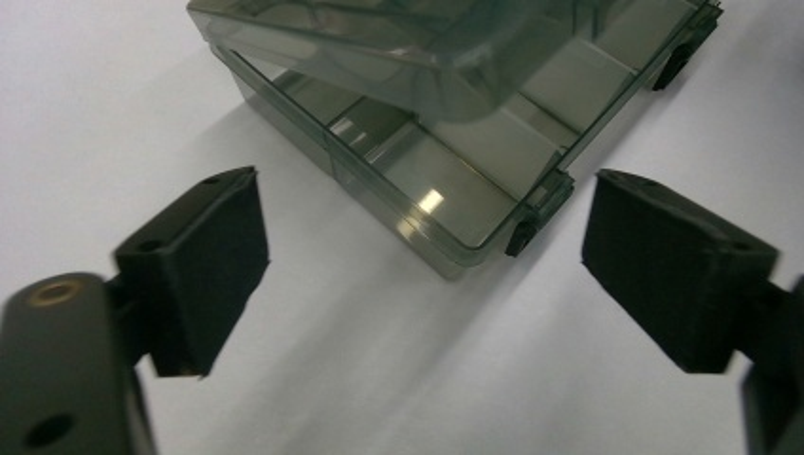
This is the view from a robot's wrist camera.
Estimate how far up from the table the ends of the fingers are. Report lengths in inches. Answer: The tips are 2.2in up.
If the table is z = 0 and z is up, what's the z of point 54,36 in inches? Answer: Its height is 0.0in.
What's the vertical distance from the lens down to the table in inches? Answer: The camera is at 6.1in.
